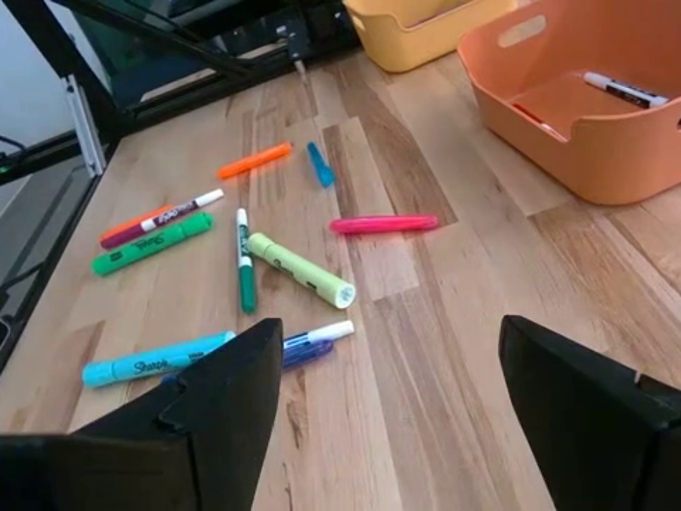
point [660, 349] to point [217, 131] straight line (millimetres): 566
more remote of point [339, 154] and the wooden table at [487, 327]: point [339, 154]
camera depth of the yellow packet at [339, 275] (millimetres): No yellow packet visible.
depth reading for the white-bodied marker at [622, 91] (millimetres): 383
pixel of the yellow bin: [423, 30]
